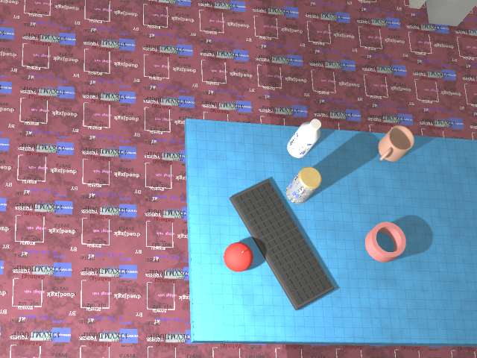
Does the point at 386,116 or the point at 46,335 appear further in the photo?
the point at 386,116

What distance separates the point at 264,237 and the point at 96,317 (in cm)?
90.3

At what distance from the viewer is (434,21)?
416.7cm

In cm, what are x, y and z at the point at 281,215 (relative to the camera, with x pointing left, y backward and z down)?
(-11.9, -270.8, 10.3)

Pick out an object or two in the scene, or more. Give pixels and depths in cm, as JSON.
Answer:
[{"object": "keyboard", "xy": [282, 244], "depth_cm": 267.1}, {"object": "mug", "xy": [396, 143], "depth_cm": 291.4}]

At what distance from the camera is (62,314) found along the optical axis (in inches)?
129.20

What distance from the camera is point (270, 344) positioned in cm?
343.5

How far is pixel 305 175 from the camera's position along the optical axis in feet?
8.702

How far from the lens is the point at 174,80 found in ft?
12.281

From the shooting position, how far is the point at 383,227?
274.1 cm

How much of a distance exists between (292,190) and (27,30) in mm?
1466

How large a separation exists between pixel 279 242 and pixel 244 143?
1.017 feet

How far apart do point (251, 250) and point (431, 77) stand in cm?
177.5

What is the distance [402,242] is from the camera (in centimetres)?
273.8

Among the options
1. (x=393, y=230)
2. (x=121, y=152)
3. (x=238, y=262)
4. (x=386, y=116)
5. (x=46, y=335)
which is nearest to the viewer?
(x=238, y=262)

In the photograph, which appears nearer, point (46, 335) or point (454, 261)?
point (454, 261)

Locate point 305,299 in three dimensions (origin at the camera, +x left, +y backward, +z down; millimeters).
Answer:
(-180, -2626, 325)

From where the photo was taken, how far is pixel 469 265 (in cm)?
282.3
